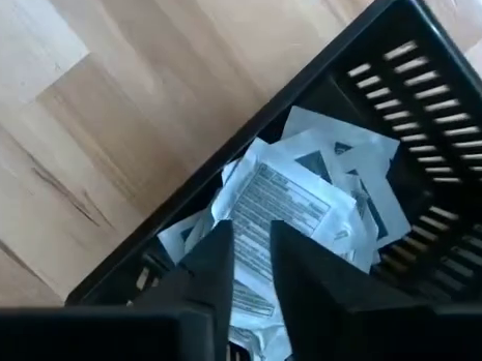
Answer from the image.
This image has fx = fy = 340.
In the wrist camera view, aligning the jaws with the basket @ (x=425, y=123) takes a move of 77 mm right and 26 mm up.
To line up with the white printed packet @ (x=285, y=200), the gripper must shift right.
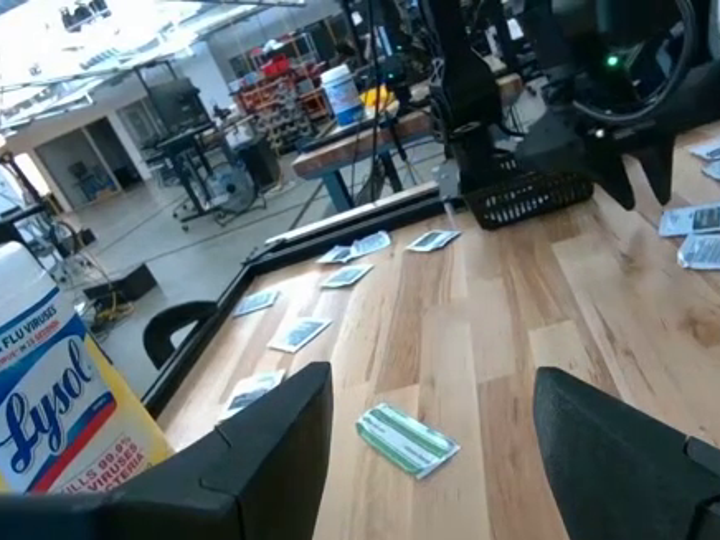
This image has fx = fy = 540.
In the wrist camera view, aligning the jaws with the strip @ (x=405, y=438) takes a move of 4 mm left and 158 mm down.
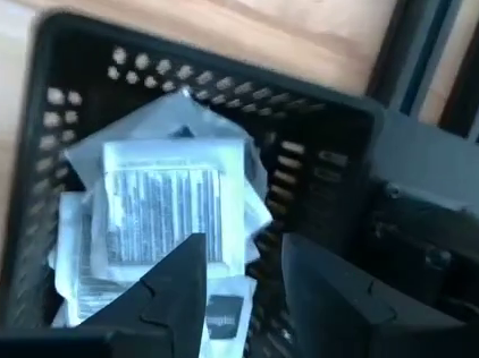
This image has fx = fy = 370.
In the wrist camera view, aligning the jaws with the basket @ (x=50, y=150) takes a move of 61 mm left and 26 mm up.
